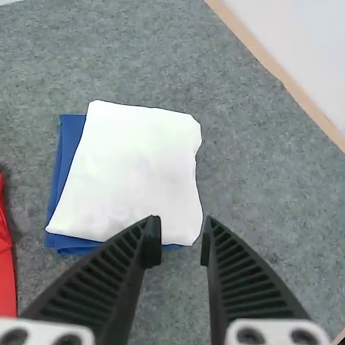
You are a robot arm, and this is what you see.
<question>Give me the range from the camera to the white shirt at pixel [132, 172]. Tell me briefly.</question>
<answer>Somewhere near 306 mm.</answer>
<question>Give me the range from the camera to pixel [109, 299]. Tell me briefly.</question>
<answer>Somewhere near 88 mm.</answer>
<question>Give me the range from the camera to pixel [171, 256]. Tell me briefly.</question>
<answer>Somewhere near 321 mm.</answer>
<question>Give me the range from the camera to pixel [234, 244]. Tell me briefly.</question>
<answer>Somewhere near 113 mm.</answer>
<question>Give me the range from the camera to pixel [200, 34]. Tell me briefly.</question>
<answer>Somewhere near 422 mm.</answer>
